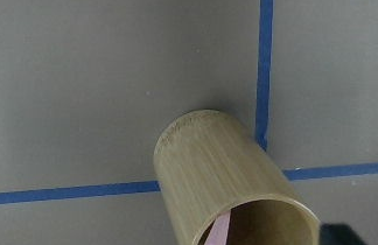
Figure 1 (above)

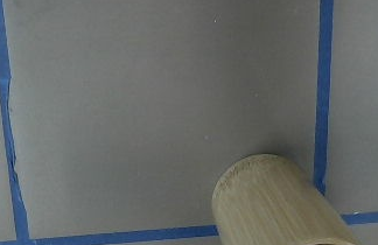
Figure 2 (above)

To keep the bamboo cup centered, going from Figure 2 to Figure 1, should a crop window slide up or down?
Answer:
up
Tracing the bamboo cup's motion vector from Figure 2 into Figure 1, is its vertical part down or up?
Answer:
up
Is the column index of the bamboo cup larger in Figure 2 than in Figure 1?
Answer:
yes
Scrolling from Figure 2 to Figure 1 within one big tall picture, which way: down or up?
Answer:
down
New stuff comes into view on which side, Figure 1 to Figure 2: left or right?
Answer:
left
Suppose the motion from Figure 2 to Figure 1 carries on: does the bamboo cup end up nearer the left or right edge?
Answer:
left
